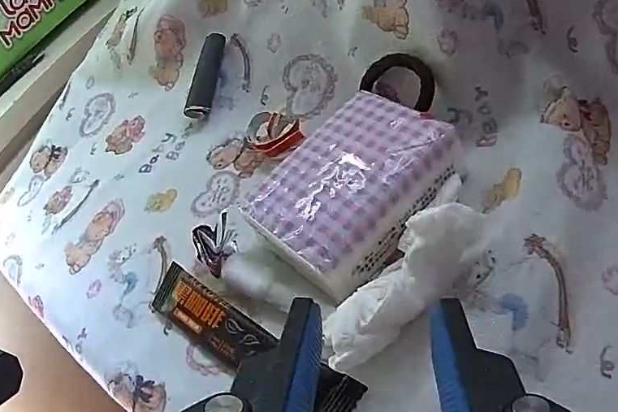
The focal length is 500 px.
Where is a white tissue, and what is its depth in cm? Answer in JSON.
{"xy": [444, 240], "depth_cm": 15.0}
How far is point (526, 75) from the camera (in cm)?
19.7
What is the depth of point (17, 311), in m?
0.393
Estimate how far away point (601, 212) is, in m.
0.168
